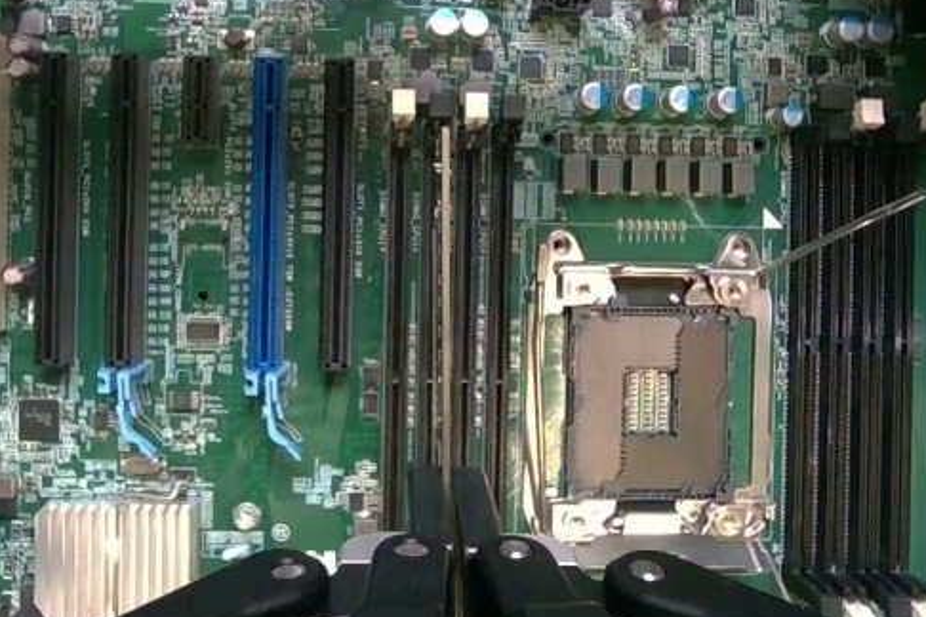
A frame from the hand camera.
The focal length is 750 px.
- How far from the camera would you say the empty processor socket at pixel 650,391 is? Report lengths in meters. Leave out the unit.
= 0.231
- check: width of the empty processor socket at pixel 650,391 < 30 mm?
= no
